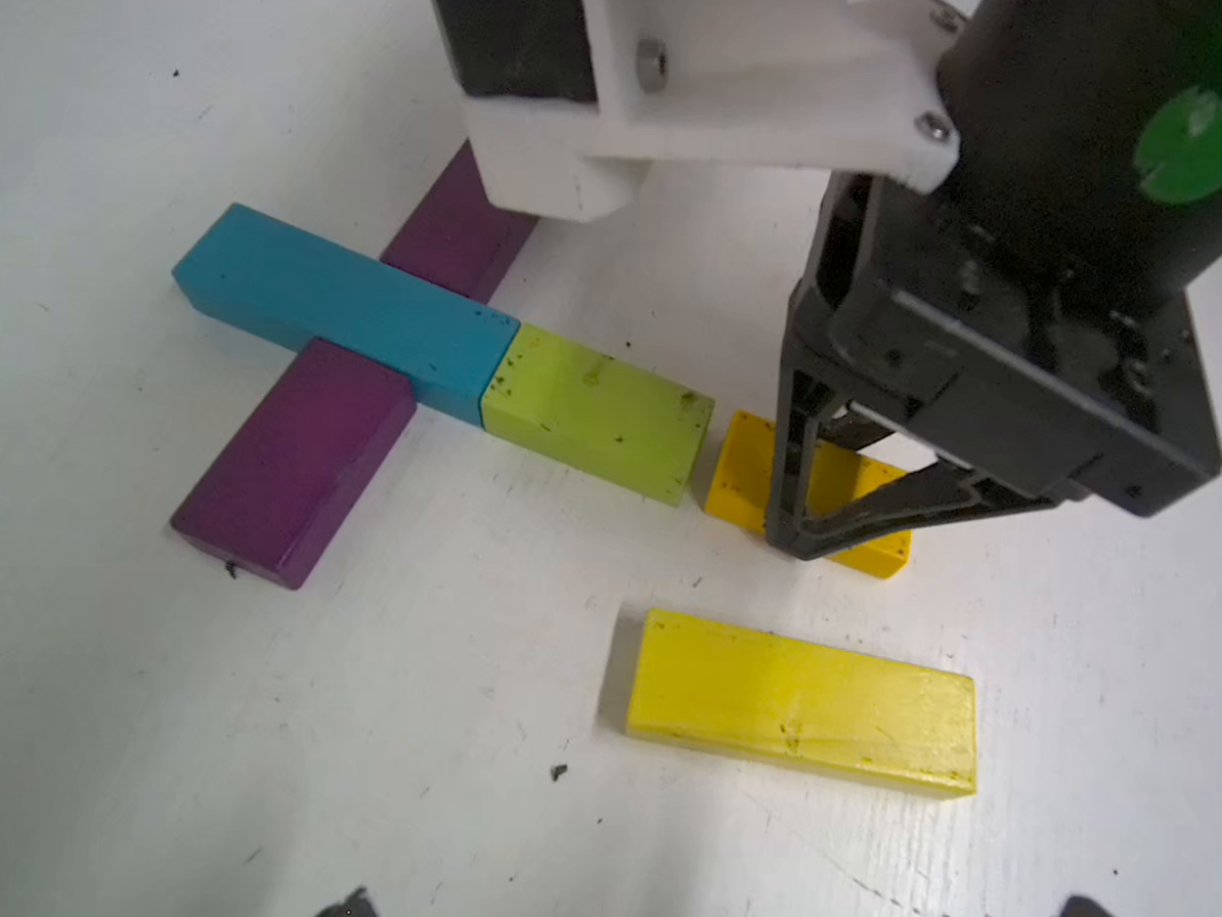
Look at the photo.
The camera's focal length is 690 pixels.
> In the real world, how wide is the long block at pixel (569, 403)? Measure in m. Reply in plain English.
About 0.032 metres, judging by the image.
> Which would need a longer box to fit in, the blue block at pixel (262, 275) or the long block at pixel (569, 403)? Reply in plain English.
That would be the blue block.
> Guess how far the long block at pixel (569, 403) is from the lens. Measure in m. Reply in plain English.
Estimated at 0.195 metres.
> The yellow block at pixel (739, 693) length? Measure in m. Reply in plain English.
Around 0.089 metres, longest side.
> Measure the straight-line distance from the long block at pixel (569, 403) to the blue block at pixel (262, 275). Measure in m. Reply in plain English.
~0.092 metres
